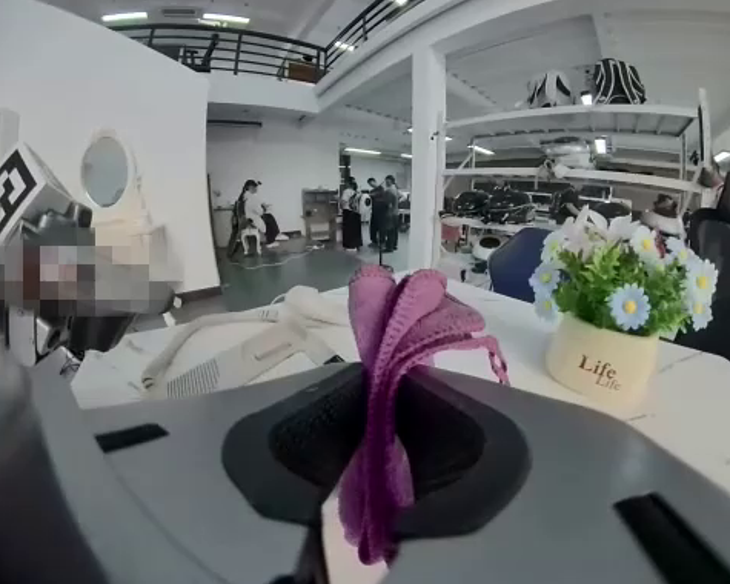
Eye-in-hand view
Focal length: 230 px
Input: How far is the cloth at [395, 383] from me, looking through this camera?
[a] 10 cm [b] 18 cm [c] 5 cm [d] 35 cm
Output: a
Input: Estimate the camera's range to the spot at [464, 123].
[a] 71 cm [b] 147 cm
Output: b
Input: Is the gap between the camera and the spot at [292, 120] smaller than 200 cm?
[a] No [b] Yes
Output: a
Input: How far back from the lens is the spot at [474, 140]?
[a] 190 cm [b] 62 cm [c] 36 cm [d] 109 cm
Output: a
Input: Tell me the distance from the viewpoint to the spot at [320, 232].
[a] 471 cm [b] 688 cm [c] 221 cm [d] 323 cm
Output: a
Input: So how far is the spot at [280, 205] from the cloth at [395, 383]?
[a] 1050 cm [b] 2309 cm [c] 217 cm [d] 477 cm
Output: d
